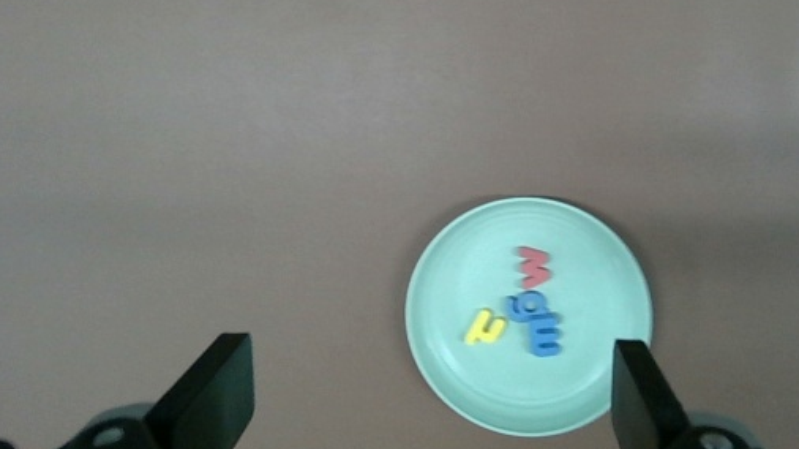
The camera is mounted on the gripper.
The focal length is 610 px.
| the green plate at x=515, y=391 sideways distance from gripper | Right: 4.7 centimeters. |
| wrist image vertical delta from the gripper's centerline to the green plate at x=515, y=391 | Down: 18.7 centimeters. |
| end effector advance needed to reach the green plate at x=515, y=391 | 34.6 centimeters. |
